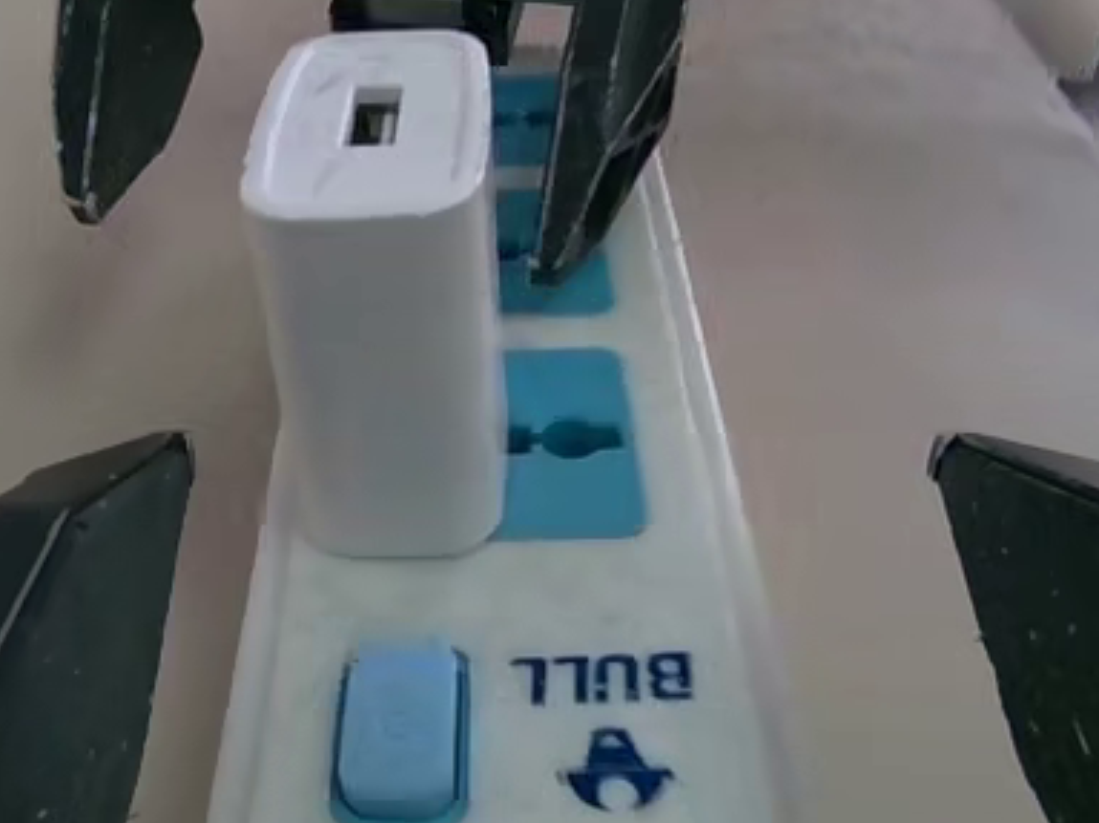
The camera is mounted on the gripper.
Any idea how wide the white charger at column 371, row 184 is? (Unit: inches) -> About 0.9 in, judging by the image.
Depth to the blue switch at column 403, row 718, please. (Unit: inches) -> 4.6 in from the camera.
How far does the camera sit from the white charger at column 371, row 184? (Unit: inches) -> Somewhere near 4.2 in.
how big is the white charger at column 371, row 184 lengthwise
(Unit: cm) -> It's about 6.0 cm long.
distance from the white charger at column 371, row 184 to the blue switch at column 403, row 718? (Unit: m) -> I get 0.054 m.
